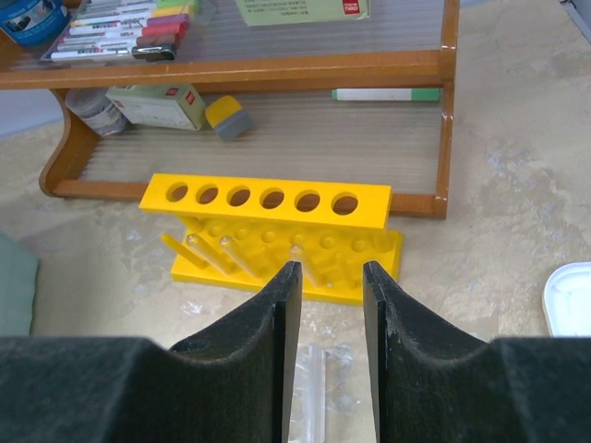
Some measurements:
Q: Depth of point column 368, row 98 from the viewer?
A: 18.1in
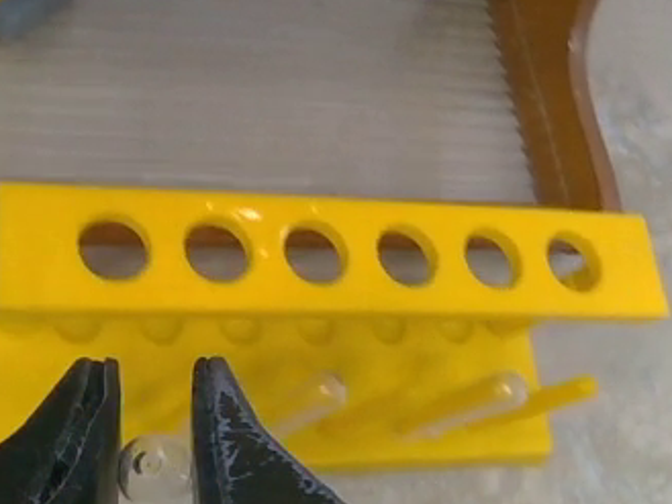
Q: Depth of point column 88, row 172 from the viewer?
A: 13.8in
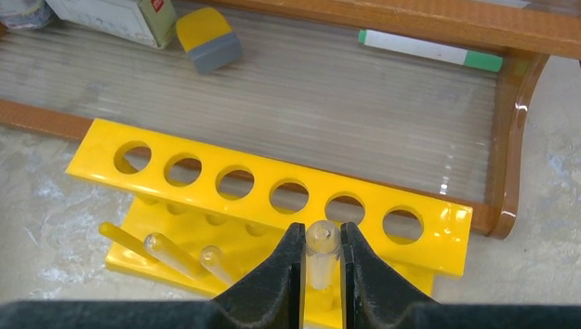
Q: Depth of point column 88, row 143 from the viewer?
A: 9.8in
